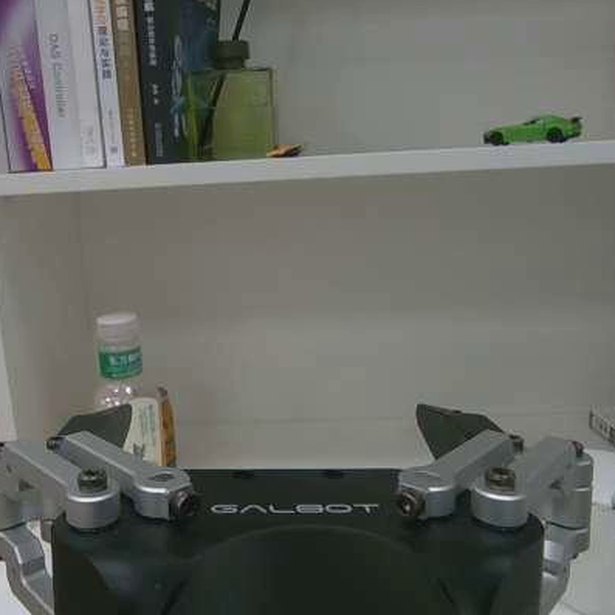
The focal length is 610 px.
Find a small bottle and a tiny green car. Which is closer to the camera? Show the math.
Small bottle: at (233, 124), depth: about 62.1 cm
Tiny green car: at (556, 129), depth: about 53.1 cm
Compare the depths: 53.1 < 62.1
Closer to the camera: tiny green car
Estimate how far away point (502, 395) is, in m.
0.78
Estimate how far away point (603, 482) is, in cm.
45.2
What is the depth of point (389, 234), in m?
0.75
